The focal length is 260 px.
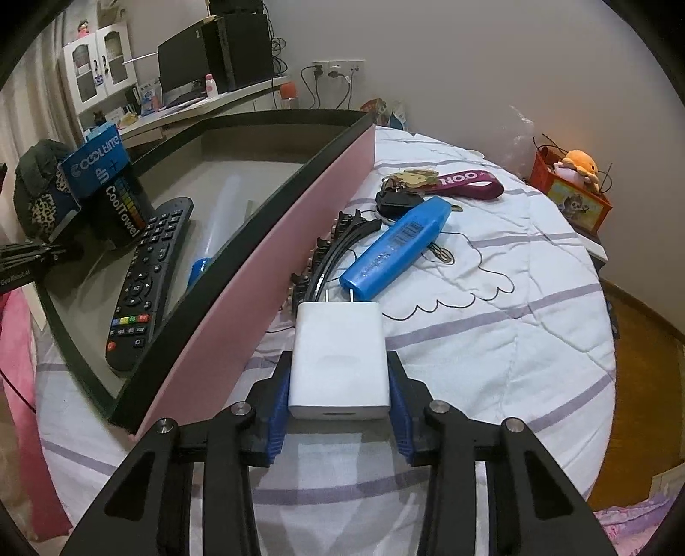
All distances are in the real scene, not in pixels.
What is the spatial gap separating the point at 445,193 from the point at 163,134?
1155 millimetres

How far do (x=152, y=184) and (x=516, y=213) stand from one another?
1.276 feet

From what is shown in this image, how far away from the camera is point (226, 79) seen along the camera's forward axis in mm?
717

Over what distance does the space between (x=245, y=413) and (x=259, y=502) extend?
0.174 feet

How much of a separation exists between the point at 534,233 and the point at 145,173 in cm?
40.2

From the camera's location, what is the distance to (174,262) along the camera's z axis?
0.532 ft

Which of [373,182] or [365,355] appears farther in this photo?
[373,182]

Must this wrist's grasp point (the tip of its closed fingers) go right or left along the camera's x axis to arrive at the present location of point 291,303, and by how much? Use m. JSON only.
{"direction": "left", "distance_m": 0.027}

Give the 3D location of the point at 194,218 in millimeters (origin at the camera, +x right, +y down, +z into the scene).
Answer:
(-130, -67, 207)

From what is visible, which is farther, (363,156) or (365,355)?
(363,156)

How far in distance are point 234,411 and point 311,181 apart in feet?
0.414

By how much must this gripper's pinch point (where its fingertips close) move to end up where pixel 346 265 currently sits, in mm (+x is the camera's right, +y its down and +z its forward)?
(4, -53, 35)

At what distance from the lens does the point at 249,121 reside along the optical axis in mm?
249

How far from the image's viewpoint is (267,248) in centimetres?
12.0

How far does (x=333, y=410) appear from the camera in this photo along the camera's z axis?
9.5cm

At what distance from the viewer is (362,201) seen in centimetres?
20.7

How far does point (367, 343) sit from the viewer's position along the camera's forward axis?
113mm

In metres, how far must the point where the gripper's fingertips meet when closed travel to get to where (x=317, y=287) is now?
0.045

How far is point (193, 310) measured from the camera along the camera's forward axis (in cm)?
8.8

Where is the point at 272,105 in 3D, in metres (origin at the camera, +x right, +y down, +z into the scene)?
(-0.293, -0.829, 0.931)

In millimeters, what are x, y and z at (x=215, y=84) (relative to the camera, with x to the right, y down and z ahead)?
(-478, -814, 705)

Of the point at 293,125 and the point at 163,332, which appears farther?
the point at 293,125

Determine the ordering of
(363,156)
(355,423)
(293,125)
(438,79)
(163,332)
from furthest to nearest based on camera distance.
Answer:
1. (438,79)
2. (293,125)
3. (363,156)
4. (355,423)
5. (163,332)

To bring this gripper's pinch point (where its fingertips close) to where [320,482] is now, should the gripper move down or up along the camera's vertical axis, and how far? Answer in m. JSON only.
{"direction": "down", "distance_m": 0.042}

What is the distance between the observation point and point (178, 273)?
166mm

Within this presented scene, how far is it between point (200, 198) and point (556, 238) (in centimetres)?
34.3

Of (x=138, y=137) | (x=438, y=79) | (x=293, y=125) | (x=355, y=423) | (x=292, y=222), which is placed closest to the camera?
(x=355, y=423)
